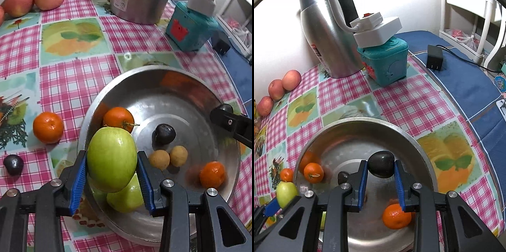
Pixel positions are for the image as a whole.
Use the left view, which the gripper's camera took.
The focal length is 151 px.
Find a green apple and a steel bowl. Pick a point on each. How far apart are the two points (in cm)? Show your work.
Green apple: pixel (111, 159), depth ≈ 9.7 cm
Steel bowl: pixel (228, 150), depth ≈ 17.7 cm
Offset across the image ≈ 18.4 cm
Depth offset = 17.7 - 9.7 = 8.0 cm
Straight-line distance = sqrt(offset across the image^2 + depth offset^2) = sqrt(18.4^2 + 8.0^2) = 20.1 cm
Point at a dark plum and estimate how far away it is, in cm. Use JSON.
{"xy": [14, 164], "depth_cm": 14.0}
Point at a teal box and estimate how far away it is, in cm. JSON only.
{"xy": [191, 28], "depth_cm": 20.8}
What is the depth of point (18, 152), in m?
0.162
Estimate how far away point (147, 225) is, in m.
0.139
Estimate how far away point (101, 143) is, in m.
0.103
